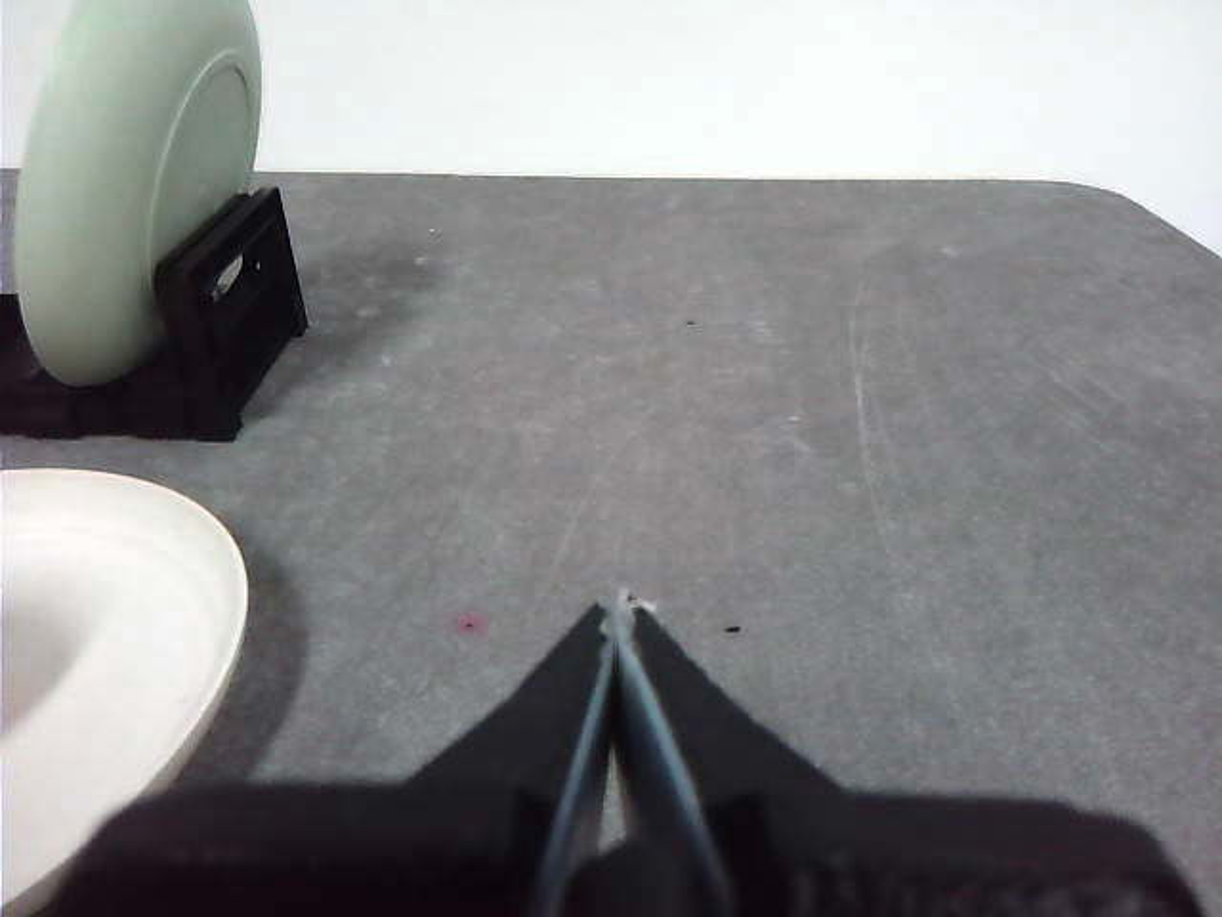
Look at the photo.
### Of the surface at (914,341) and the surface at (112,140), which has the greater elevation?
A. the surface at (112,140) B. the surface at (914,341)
A.

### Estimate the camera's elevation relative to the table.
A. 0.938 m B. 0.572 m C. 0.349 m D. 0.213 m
D.

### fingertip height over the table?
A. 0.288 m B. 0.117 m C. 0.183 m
B.

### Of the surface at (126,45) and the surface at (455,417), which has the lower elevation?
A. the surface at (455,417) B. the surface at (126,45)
A.

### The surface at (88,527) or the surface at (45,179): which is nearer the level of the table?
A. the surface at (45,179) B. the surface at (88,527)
B.

